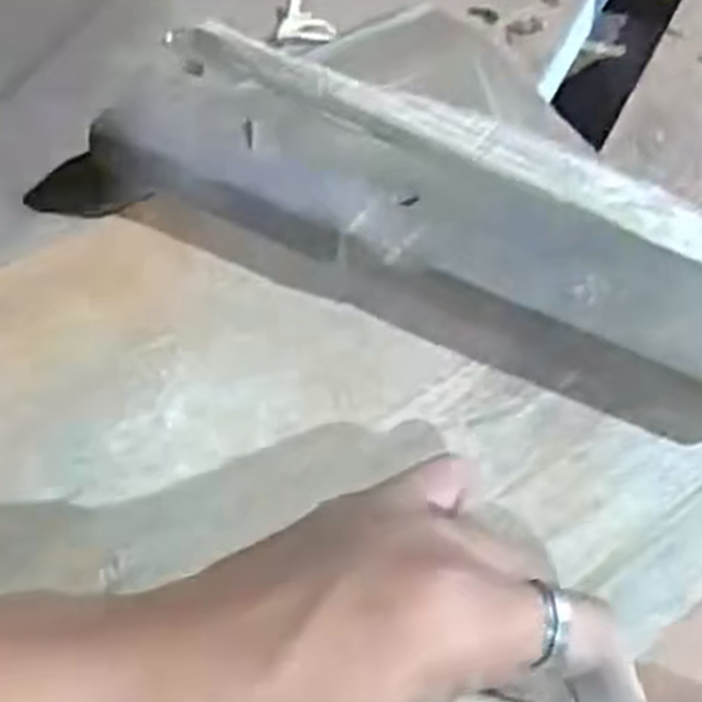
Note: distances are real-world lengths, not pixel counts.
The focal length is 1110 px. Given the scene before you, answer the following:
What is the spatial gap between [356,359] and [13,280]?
12.5 cm

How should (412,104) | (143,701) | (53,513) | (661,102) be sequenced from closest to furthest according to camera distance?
(143,701) → (53,513) → (412,104) → (661,102)

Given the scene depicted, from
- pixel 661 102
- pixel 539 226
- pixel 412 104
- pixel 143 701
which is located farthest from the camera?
pixel 661 102

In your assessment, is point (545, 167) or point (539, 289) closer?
point (539, 289)

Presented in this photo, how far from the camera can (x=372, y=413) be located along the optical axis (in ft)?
1.170

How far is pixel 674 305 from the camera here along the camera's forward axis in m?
0.355

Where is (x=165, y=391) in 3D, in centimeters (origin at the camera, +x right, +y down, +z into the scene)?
(-5.9, 1.3, 36.7)

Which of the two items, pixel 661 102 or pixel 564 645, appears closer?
pixel 564 645

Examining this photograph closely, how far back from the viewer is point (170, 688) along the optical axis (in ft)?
0.815

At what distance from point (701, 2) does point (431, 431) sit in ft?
1.019

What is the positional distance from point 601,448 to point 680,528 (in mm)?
34

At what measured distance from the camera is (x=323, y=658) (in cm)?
24.8

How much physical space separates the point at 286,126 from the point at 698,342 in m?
0.165

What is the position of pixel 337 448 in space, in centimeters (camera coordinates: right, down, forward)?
(-0.4, 3.0, 35.2)

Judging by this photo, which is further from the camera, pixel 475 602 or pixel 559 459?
pixel 559 459

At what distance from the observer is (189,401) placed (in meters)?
0.364

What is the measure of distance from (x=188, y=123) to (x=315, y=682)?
0.740 ft

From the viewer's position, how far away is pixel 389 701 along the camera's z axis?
0.248m

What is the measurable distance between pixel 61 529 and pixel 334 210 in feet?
0.441

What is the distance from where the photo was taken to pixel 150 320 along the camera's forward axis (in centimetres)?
38.5

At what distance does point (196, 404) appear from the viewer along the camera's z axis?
363 mm

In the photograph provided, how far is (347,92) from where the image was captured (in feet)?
1.354

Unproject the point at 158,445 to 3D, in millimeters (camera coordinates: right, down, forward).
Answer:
(-60, 29, 354)
